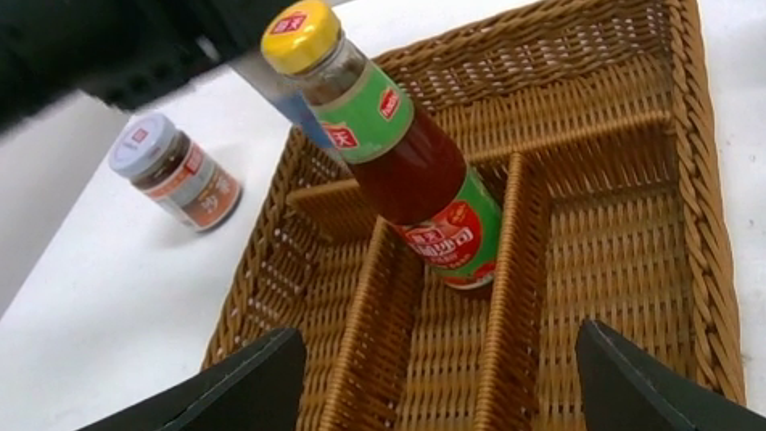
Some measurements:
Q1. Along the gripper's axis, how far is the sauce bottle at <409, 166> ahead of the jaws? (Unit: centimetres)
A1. 14.0 centimetres

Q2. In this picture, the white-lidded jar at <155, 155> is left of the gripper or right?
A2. Left

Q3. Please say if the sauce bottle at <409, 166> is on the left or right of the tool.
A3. Left

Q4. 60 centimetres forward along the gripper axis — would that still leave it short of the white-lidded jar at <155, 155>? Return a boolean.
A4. False

